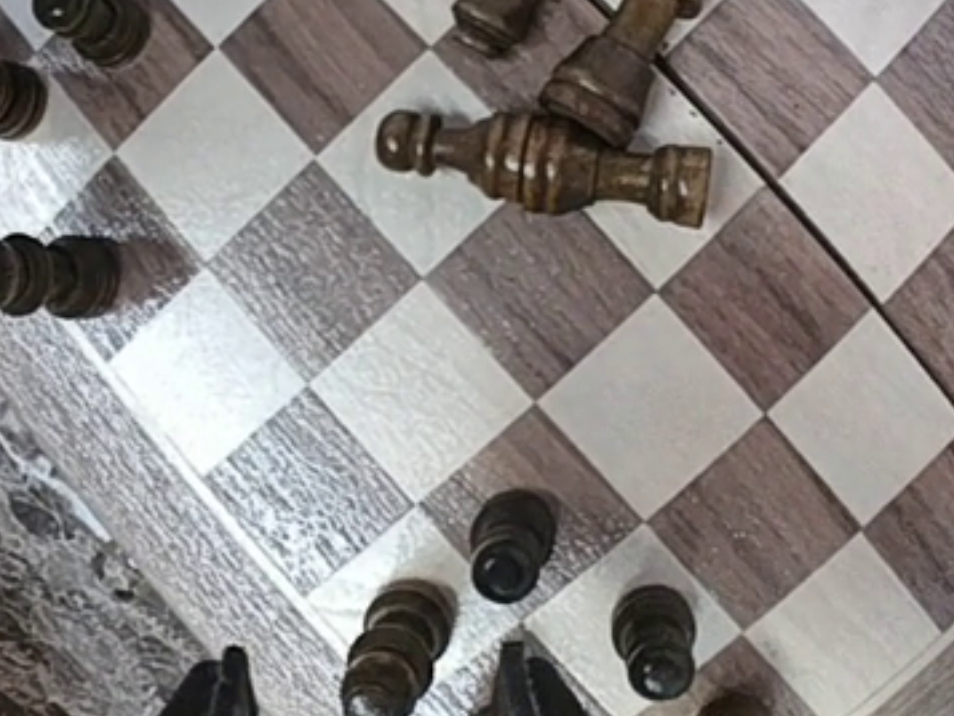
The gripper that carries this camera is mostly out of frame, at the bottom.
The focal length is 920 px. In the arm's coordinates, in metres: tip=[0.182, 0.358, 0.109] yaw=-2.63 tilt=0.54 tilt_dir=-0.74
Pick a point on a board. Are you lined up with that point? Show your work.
Board: pixel (167, 527)
Where the gripper would land: (443, 537)
Gap right in the picture ≈ -0.057 m
Gap up in the picture ≈ -0.003 m
Picture right, in the arm's axes = (cos(yaw), sin(yaw)) = (cos(-2.63), sin(-2.63)) = (-0.872, -0.490)
Picture up, in the arm's axes = (-sin(yaw), cos(yaw)) = (0.490, -0.872)
Move = gap right × picture right + gap up × picture up = -0.057 × (-0.872, -0.490) + (-0.003) × (0.490, -0.872) = (0.048, 0.031) m
Target = tip + move = (0.182, 0.358) + (0.048, 0.031) = (0.230, 0.389) m
Distance to move = √(0.048² + 0.031²) = 0.057 m
Lined up (within 0.02 m)? 0.057 ≥ 0.02, so no
